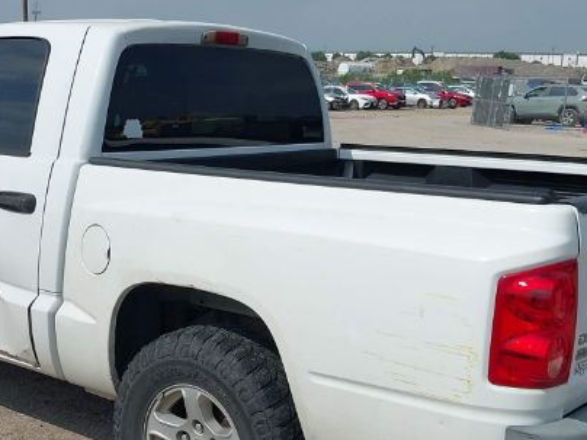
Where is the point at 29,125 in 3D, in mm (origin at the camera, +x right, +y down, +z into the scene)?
(-1107, -397, 3993)

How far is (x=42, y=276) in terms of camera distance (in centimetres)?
381

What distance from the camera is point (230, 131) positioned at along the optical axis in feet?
15.2

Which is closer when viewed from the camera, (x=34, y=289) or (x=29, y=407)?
(x=34, y=289)

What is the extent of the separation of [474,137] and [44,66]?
25.9m

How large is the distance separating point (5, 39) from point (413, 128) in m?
28.9

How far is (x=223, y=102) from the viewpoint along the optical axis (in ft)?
15.0

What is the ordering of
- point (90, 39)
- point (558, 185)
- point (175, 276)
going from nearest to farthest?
point (175, 276) < point (90, 39) < point (558, 185)

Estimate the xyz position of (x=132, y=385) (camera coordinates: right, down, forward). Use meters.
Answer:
(-0.59, 0.61, 3.49)

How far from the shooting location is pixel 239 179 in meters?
3.29

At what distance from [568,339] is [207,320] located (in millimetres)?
1374

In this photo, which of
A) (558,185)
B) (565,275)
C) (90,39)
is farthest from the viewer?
(558,185)

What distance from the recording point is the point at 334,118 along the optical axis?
3871 centimetres

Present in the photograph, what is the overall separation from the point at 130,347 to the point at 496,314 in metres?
1.71

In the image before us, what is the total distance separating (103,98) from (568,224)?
1987 millimetres

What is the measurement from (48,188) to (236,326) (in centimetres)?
98

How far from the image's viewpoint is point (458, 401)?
276 cm

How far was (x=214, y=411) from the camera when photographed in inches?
133

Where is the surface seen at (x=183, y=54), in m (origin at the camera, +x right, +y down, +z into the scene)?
(-0.49, -0.74, 4.33)

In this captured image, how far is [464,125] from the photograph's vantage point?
3572cm

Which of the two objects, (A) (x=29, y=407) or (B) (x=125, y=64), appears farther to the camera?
(A) (x=29, y=407)

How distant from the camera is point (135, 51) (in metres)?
4.05

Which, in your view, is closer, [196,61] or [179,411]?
[179,411]
